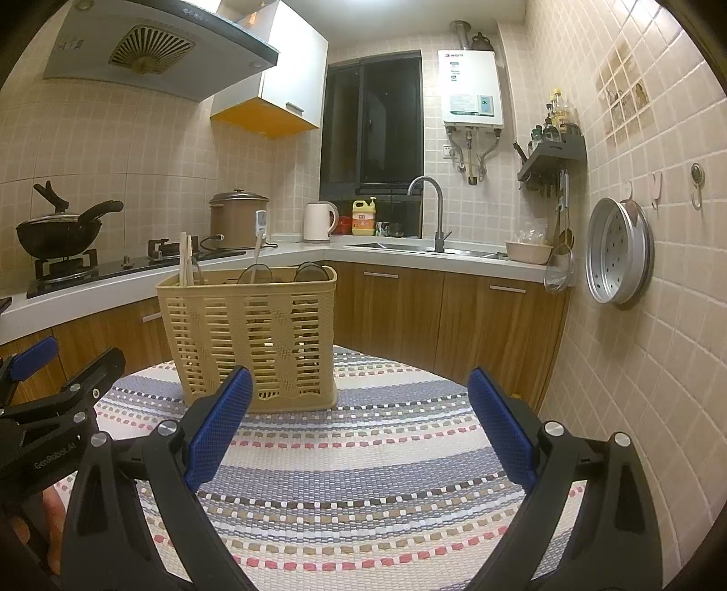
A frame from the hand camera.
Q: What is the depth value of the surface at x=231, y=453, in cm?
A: About 21.5 cm from the camera.
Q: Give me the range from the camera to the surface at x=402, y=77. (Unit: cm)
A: The depth is 142.0 cm.
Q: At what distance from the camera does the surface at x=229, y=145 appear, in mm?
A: The camera is 1215 mm from the surface at x=229, y=145.
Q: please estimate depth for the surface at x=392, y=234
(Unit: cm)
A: About 169.2 cm.
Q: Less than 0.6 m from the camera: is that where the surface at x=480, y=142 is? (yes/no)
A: No
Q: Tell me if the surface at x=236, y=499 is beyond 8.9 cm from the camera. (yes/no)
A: Yes
